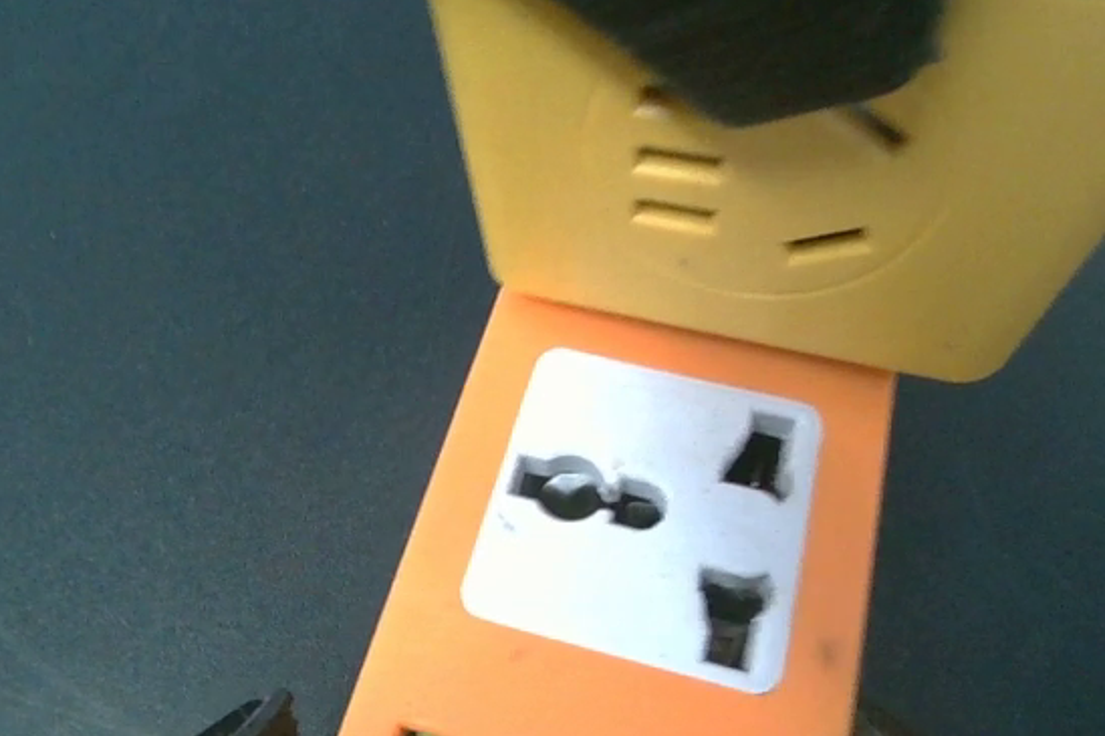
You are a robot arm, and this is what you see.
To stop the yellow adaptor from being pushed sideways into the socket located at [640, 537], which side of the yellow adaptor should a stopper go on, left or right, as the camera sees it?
Left.

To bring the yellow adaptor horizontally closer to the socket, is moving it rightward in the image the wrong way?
Yes.

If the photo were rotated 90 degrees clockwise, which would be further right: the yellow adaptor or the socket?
The yellow adaptor.

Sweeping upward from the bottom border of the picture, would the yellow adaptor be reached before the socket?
No.

